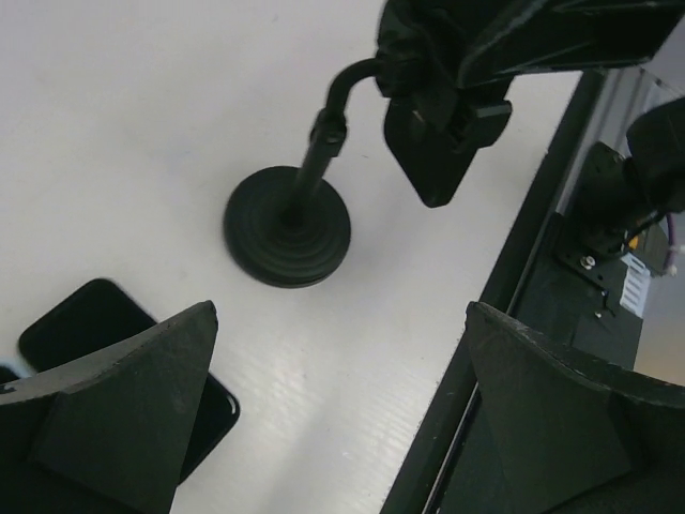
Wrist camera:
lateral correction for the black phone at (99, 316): left
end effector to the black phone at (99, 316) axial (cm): 8
